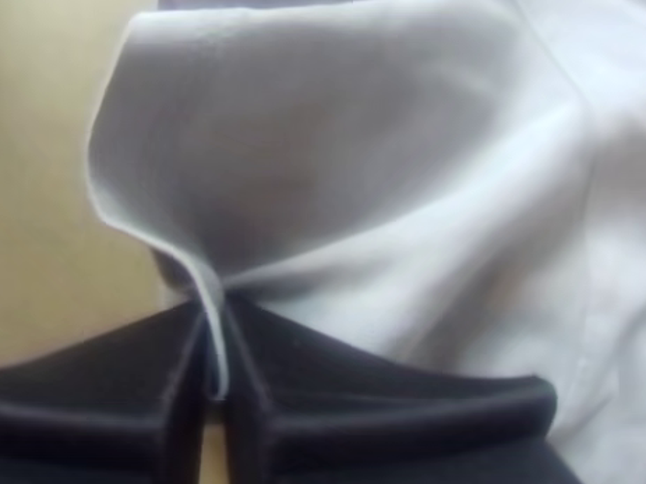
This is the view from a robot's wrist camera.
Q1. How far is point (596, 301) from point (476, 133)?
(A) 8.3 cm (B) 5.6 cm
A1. B

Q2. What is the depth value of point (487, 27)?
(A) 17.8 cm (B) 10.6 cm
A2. B

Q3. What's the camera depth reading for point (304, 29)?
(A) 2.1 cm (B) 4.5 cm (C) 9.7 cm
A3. C

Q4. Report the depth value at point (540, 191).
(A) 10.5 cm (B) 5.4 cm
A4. A

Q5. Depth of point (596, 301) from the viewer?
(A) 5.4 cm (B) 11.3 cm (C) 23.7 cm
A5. B

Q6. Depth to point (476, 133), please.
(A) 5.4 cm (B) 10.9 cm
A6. B

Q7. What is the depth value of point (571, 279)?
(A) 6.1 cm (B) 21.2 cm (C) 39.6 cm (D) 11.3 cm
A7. D

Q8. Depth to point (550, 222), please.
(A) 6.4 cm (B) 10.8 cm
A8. B

